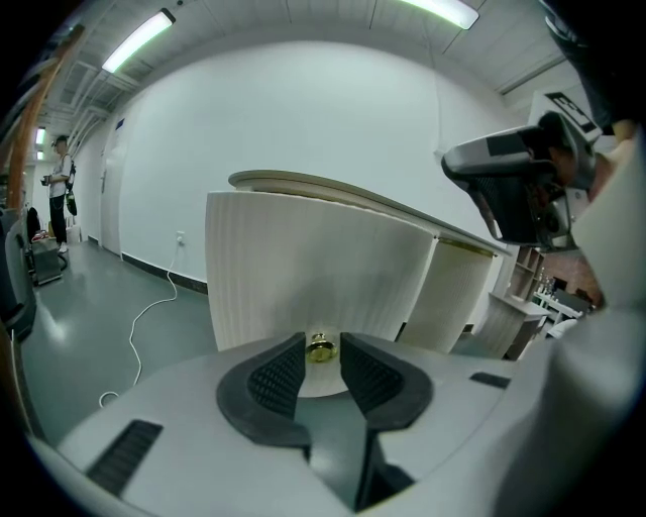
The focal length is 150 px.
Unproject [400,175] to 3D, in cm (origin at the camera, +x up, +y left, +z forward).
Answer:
(51.4, -47.5, 80.9)

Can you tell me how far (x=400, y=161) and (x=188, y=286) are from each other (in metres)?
1.80

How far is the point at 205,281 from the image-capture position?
0.98 m

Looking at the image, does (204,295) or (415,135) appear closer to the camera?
(415,135)

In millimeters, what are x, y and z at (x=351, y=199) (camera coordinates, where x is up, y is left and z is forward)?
(114, -55, 278)

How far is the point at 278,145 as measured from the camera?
2.615ft

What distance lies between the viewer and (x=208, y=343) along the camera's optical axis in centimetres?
68.5

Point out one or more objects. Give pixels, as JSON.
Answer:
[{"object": "small brass knob", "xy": [320, 349]}]

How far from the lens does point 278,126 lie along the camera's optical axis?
763mm

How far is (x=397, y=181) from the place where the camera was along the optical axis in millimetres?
819

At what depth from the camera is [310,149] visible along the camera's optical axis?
801mm

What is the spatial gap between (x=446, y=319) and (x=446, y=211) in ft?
2.33

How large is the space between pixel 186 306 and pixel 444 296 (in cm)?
156.8

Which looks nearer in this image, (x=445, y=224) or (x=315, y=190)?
(x=315, y=190)

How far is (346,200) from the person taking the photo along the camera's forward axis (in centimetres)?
27.9

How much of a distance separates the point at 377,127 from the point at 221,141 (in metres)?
1.04

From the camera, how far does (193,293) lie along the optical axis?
0.98m
